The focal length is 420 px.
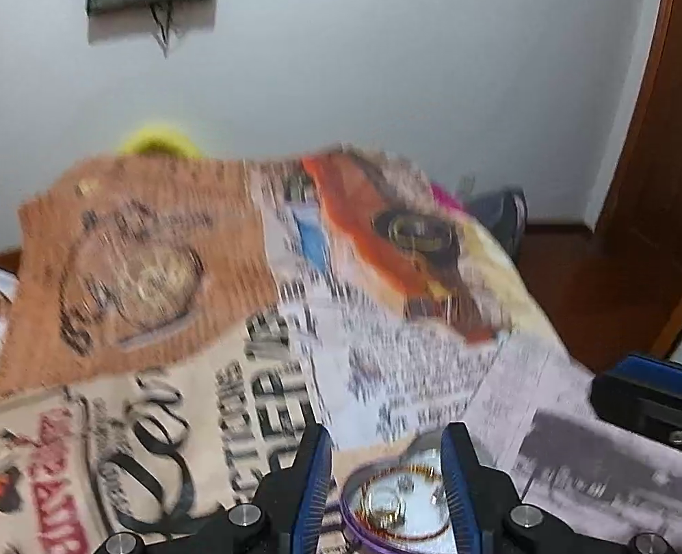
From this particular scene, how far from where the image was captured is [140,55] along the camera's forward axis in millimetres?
1079

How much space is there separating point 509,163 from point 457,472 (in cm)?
187.2

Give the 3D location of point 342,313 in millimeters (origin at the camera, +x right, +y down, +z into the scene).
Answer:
(1, 40, 463)

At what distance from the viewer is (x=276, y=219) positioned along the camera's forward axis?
620 millimetres

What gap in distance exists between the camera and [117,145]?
121.2 cm

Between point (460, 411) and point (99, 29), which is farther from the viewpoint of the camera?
point (99, 29)

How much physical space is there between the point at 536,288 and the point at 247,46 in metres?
1.418

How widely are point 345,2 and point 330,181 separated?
830 mm

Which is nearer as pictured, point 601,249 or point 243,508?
point 243,508

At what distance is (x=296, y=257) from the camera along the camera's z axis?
0.558m

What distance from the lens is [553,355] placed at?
363mm

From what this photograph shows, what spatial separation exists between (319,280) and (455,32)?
1.286 meters

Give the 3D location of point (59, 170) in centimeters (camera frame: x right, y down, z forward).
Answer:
(-96.0, -39.0, 116.9)

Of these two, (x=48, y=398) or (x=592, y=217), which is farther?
(x=592, y=217)

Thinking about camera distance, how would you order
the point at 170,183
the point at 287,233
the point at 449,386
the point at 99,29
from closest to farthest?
the point at 449,386 → the point at 287,233 → the point at 170,183 → the point at 99,29

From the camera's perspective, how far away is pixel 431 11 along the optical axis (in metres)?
1.249

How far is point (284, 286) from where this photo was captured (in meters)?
0.494

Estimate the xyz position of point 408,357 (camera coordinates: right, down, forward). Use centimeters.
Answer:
(5.7, 6.8, 34.9)

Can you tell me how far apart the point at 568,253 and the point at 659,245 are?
18.86 inches

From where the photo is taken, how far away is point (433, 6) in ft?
4.073

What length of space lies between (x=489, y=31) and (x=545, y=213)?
101.4cm

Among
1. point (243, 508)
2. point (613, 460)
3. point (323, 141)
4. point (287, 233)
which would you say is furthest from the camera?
point (323, 141)

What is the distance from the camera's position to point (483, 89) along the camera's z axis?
1481 mm
